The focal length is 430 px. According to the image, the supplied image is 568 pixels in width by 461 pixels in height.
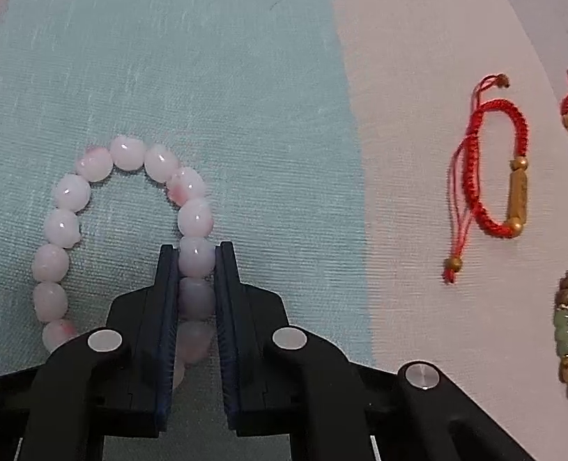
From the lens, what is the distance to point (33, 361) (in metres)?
0.108

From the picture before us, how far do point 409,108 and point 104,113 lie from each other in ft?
0.409

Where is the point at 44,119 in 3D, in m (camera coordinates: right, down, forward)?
(-0.083, -0.038, 0.129)

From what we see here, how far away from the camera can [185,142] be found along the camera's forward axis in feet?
0.464

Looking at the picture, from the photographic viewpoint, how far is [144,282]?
4.86 inches

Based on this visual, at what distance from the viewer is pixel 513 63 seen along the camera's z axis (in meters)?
0.213

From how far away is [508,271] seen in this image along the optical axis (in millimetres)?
165

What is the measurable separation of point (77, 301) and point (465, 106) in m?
0.181

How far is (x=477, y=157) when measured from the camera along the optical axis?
0.173 metres

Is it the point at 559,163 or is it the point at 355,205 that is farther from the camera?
the point at 559,163

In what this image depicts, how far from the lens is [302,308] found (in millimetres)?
136

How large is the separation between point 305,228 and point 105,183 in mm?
68

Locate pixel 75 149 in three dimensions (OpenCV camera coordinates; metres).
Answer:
(-0.070, -0.026, 0.130)

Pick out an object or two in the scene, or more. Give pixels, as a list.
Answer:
- pink-white bead bracelet (86, 217)

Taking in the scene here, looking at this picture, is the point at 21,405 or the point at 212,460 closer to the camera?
the point at 21,405

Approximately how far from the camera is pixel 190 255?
124 millimetres
